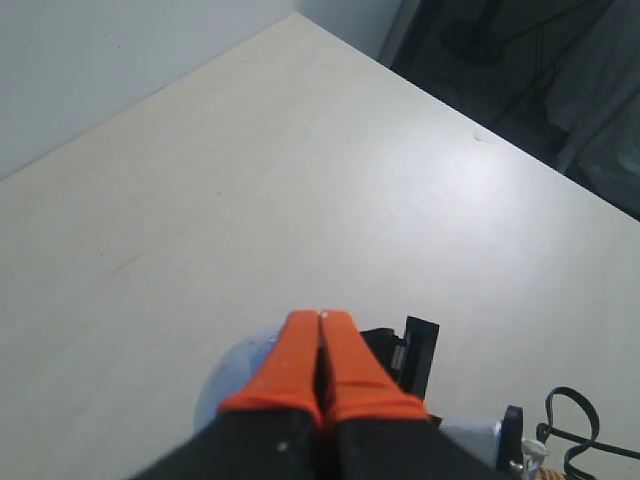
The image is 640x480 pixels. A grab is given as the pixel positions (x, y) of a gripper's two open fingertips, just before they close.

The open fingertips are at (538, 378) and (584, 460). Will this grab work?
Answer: Yes

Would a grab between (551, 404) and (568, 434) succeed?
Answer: No

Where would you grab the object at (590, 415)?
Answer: [[537, 381], [583, 459]]

